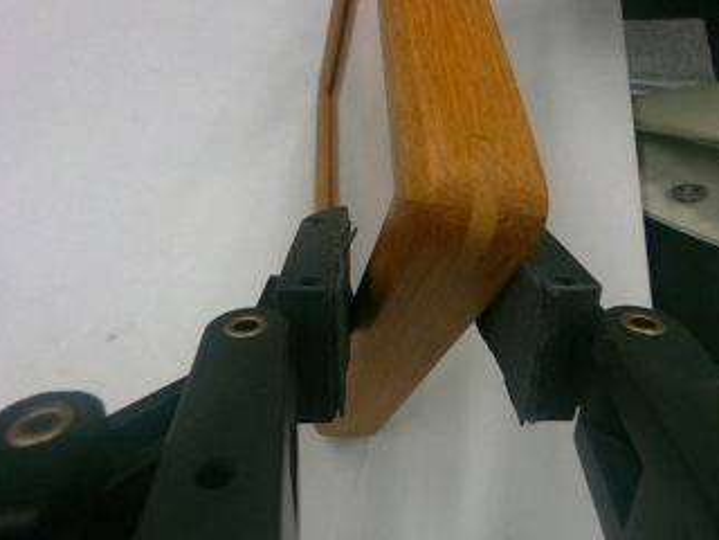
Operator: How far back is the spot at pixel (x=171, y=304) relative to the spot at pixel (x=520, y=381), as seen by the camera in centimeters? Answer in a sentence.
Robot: Along the depth axis, the spot at pixel (x=171, y=304) lies beyond the spot at pixel (x=520, y=381) by 12.1 cm.
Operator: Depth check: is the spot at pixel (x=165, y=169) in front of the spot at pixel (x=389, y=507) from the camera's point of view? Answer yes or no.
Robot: no
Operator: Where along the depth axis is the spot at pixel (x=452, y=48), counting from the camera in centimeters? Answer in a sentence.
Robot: Seen from the camera, the spot at pixel (x=452, y=48) lies at a depth of 8.5 cm.
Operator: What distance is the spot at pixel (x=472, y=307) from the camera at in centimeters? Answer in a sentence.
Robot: From where the picture was taken, the spot at pixel (x=472, y=307) is about 9.0 cm away.
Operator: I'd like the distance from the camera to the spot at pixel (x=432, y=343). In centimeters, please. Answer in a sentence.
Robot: By my estimate, the spot at pixel (x=432, y=343) is 10.1 cm from the camera.
